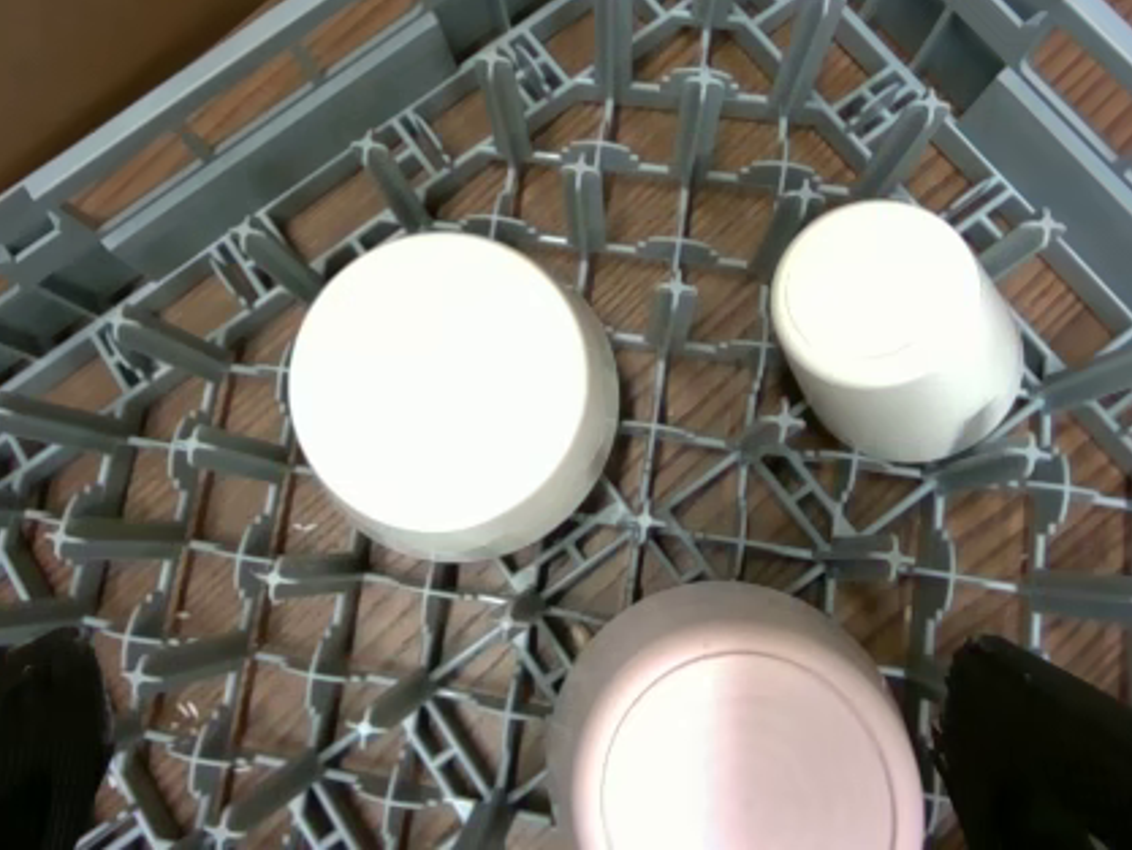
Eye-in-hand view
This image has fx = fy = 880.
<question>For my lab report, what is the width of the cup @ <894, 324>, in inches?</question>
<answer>Approximately 2.4 inches</answer>
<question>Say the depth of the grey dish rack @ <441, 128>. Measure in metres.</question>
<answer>Approximately 0.398 metres</answer>
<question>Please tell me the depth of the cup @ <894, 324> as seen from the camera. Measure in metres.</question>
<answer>Approximately 0.249 metres</answer>
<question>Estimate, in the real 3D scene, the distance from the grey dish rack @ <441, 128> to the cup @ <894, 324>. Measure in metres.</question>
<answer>Approximately 0.227 metres</answer>
